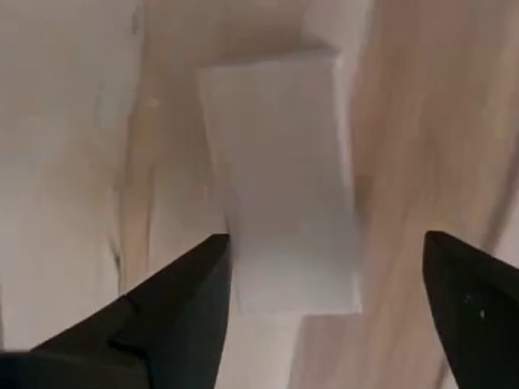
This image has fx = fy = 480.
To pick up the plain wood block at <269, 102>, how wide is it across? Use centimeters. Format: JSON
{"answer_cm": 2.9}
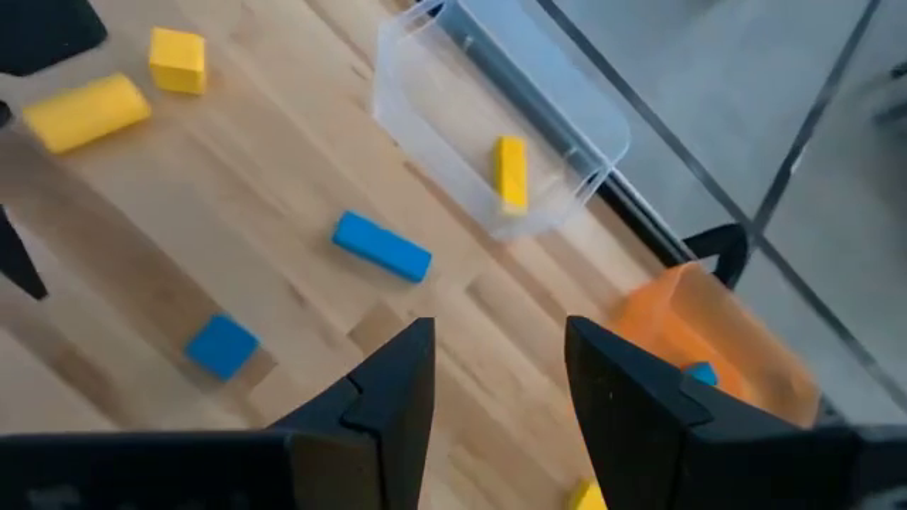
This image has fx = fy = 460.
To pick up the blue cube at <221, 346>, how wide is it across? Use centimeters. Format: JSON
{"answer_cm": 3.2}
